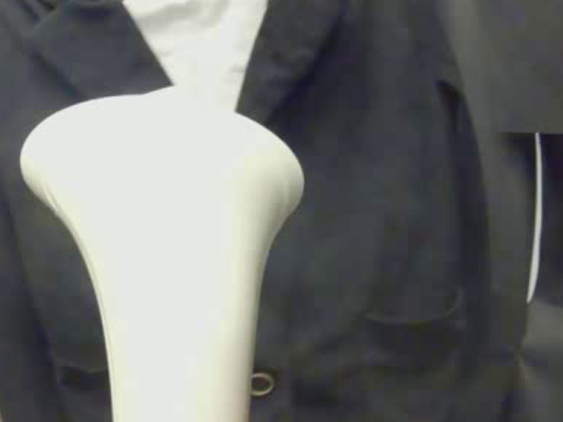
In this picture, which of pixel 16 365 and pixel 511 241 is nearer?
pixel 16 365

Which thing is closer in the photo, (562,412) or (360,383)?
(360,383)

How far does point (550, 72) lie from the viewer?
0.67m

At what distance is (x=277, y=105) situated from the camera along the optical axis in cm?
32.9

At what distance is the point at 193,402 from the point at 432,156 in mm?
311

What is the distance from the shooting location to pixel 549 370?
2.720 ft

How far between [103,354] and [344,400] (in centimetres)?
19.9

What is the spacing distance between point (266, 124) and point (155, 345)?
0.24 meters

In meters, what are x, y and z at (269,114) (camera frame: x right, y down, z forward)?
(-0.006, -0.078, 0.328)

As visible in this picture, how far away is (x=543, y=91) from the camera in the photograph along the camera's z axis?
70.1cm

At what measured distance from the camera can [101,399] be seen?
322 millimetres

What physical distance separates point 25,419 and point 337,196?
332 mm

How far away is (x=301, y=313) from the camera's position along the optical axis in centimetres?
34.4

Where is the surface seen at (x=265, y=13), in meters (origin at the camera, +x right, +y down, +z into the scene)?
(-0.005, -0.175, 0.335)

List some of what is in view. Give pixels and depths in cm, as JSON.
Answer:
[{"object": "cream steamer", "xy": [174, 320], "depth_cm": 11.8}]

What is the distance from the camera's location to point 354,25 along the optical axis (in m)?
0.35

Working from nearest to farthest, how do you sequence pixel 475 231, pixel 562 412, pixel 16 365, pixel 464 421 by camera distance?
pixel 16 365 < pixel 475 231 < pixel 562 412 < pixel 464 421

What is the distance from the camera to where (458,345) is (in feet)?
1.19
